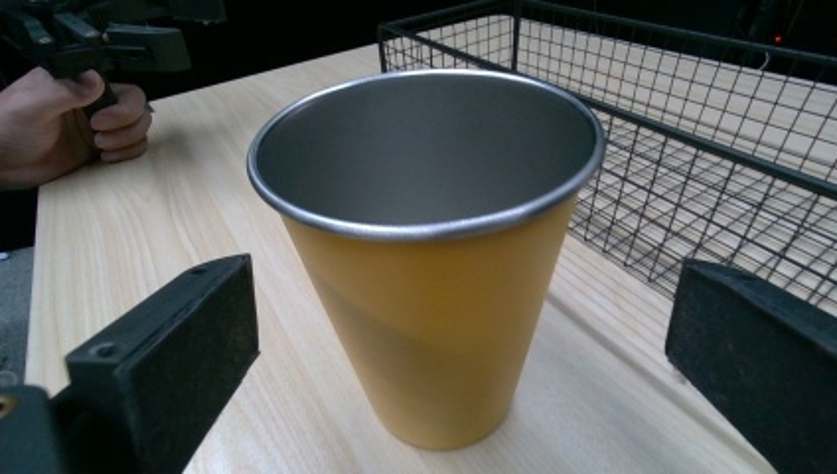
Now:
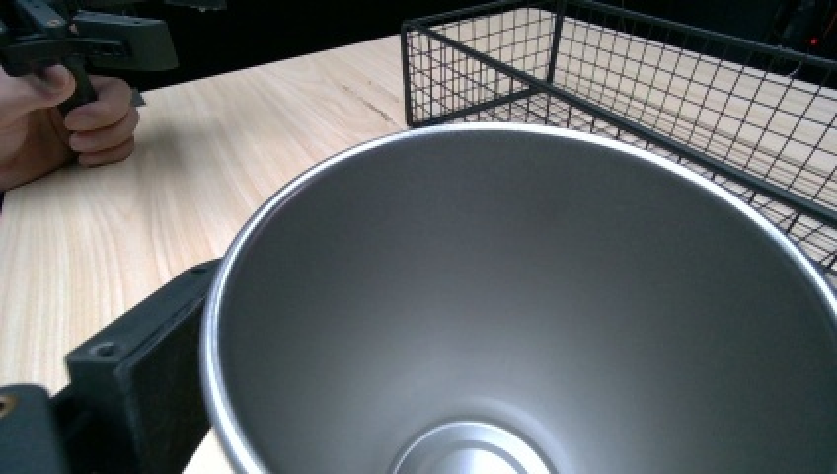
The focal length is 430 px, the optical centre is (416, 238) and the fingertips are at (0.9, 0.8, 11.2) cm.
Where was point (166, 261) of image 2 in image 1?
[185, 229]
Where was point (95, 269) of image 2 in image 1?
[126, 239]
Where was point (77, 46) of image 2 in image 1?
[109, 52]
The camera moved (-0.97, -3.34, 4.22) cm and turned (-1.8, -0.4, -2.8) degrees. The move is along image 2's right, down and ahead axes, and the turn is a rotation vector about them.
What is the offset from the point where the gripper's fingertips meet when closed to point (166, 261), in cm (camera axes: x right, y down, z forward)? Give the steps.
Match in image 1: (185, 229)
Lens distortion: small
Corrected for the turn = (185, 229) rotated by (1.8, 0.4, 2.8) degrees = (190, 204)
Parallax in y = 204 − 261 = -57 px
Pixels from centre = 204 − 238 = -34 px
Depth = (focal length × move down − pixels from centre × move ahead) ÷ parallax = (430 × (-3.34) − (-34) × 4.22) ÷ (-57) = (-1436.2 − (-143.48)) ÷ (-57) = -1292.72 ÷ (-57) = 22.7 cm
Right of the camera = (x − centre x) × depth ÷ focal length = (166 − 416) × 22.7 ÷ 430 = -13.2 cm
Down from the camera = (y − centre y) × depth ÷ focal length = (261 − 238) × 22.7 ÷ 430 = 1.2 cm
Offset = (right, down, depth) − fingertips = (-13.2, 1.2, 22.7) − (0.9, 0.8, 11.2) = (-14.1, 0.4, 11.5) cm
Between the fingers? no
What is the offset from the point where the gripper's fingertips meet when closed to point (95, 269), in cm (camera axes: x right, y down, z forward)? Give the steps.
Match in image 1: (126, 239)
Lens distortion: small
Corrected for the turn = (126, 239) rotated by (1.8, 0.4, 2.8) degrees = (131, 211)
Parallax in y = 211 − 269 = -58 px
Pixels from centre = 211 − 238 = -27 px
Depth = (focal length × move down − pixels from centre × move ahead) ÷ parallax = (430 × (-3.34) − (-27) × 4.22) ÷ (-58) = (-1436.2 − (-113.94)) ÷ (-58) = -1322.26 ÷ (-58) = 22.8 cm
Right of the camera ≈ -17.2 cm
Down from the camera ≈ 1.7 cm
Offset = (right, down, depth) − fingertips = (-17.2, 1.7, 22.8) − (0.9, 0.8, 11.2) = (-18.1, 0.9, 11.6) cm
Between the fingers? no
